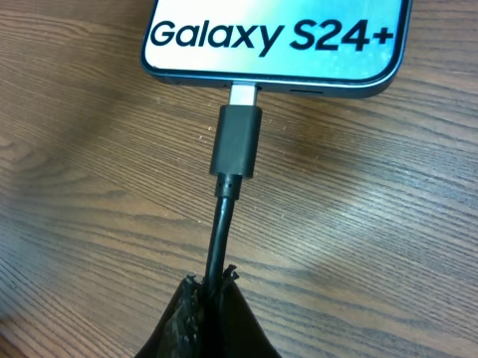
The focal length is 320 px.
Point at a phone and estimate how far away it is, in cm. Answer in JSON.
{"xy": [298, 46], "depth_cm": 8.6}
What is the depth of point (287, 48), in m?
0.087
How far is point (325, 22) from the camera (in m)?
0.085
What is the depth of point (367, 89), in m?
0.081
